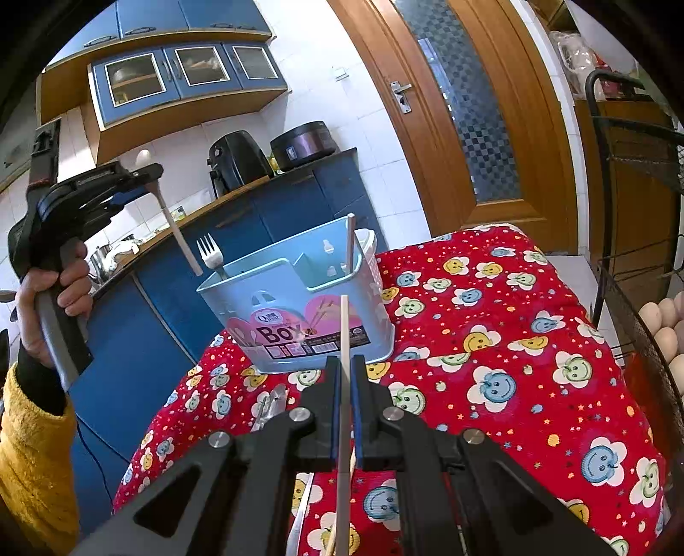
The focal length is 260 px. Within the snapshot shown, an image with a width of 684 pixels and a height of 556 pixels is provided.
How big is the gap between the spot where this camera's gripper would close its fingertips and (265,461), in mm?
78

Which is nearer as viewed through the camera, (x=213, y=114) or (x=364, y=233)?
(x=364, y=233)

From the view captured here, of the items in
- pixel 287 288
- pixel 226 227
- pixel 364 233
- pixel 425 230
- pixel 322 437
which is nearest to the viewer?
pixel 322 437

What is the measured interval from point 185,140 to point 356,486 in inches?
60.26

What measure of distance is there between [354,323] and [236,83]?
1373mm

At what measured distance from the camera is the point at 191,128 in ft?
3.35

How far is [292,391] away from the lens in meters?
0.26

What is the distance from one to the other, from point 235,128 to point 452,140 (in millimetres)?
1230

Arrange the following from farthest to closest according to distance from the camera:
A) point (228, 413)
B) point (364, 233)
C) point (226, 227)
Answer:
point (226, 227), point (364, 233), point (228, 413)

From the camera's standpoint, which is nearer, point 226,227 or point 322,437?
point 322,437

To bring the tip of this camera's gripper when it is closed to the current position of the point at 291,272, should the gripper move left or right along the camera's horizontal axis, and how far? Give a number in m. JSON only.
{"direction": "left", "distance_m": 0.046}

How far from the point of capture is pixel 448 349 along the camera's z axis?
0.784ft

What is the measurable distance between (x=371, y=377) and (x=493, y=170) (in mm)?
1259

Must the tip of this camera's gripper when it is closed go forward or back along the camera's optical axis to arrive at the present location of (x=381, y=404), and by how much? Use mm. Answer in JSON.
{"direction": "back", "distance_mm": 47}

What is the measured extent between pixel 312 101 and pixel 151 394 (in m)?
1.58

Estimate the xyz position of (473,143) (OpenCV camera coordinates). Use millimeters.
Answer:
(624, -735, 980)

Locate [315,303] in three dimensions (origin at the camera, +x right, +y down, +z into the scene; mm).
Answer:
(-25, 5, 240)

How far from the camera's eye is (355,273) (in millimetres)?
225

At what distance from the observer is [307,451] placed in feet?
0.21

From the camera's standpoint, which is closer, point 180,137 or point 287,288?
point 287,288

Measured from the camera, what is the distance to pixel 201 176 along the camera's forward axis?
1116mm

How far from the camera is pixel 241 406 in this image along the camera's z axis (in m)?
0.27

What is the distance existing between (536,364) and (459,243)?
26.0 centimetres

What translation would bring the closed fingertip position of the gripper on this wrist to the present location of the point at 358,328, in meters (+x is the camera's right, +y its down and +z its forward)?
(0.013, -0.006, 0.124)

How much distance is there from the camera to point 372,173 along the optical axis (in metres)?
1.36

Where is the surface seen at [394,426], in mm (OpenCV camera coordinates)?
(15, 38, 70)

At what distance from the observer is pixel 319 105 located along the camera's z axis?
120.6 centimetres
